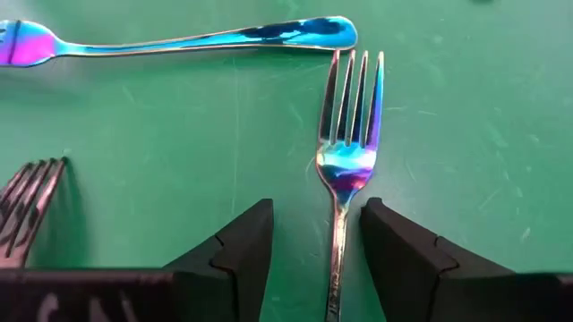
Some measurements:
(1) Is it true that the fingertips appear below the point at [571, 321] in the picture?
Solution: No
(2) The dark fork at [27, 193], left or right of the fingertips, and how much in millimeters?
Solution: Left: 117 millimetres
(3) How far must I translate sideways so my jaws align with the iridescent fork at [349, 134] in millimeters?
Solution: Right: 13 millimetres
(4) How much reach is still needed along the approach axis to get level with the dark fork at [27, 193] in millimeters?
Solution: About 8 millimetres
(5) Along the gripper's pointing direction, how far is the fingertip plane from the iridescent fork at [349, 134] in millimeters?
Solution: About 17 millimetres
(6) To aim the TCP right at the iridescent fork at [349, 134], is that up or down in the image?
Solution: Up
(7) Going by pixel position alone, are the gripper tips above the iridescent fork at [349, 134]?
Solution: No
